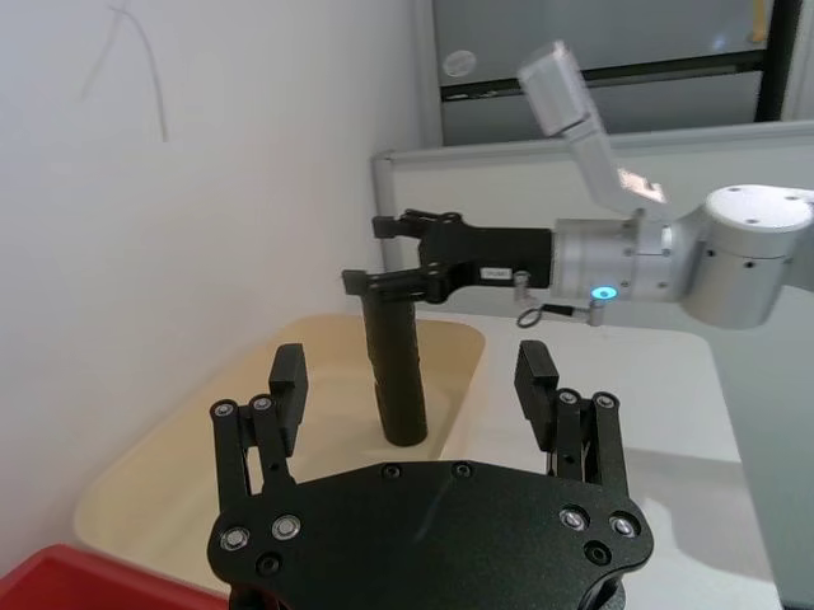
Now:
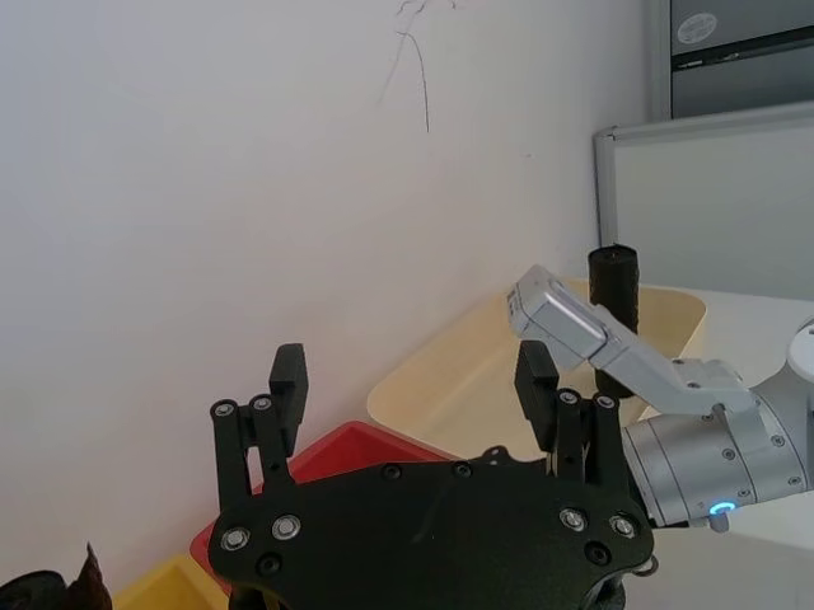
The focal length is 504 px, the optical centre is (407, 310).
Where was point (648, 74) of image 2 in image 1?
[420, 102]
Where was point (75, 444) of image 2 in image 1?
out of view
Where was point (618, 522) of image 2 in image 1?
on the gripper
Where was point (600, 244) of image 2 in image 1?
[386, 269]
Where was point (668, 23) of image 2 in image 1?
[435, 55]
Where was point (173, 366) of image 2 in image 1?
out of view
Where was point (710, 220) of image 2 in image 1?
hidden
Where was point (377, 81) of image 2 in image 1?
[77, 66]
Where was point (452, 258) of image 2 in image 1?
[210, 296]
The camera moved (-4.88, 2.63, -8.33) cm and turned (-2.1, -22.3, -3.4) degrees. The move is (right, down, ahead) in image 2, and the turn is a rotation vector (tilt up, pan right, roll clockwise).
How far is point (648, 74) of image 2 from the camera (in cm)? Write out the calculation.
In image 1: (420, 102)
Lens distortion: small
Without the rotation = (420, 102) rotated by (2.1, 22.3, 3.4) degrees = (646, 66)
Parallax in y = 66 - 74 = -8 px, too small to triangulate
Depth by eye ≈ 106.1 cm
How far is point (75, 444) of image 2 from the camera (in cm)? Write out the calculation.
In image 1: out of view, so can't triangulate
Depth by eye ≈ 36.8 cm
